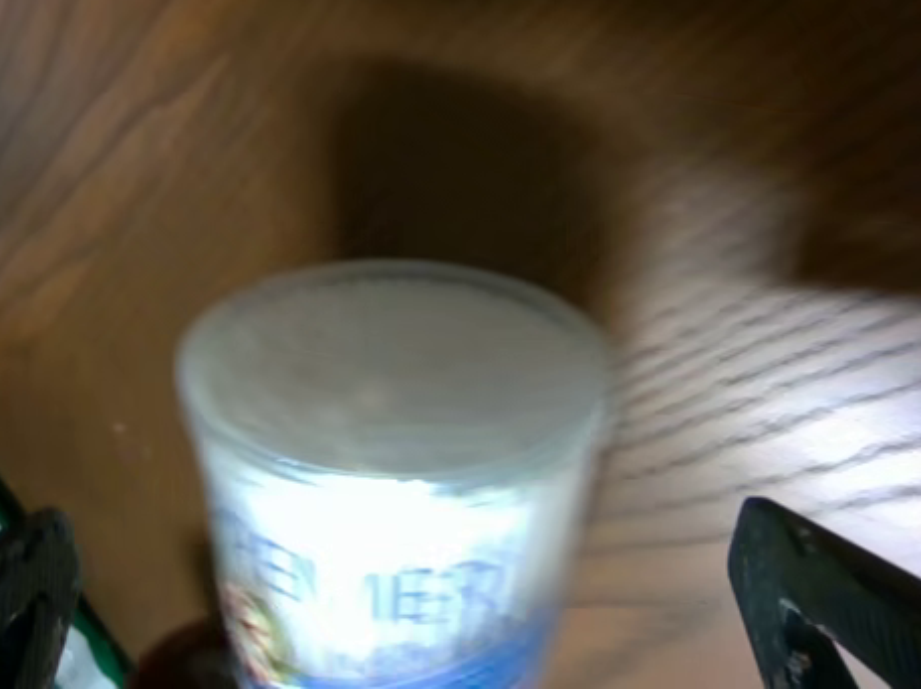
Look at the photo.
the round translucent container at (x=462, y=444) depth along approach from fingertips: 0.011 m
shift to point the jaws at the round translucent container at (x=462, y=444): 0.011 m right, then 0.013 m up
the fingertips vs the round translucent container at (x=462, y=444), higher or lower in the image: lower
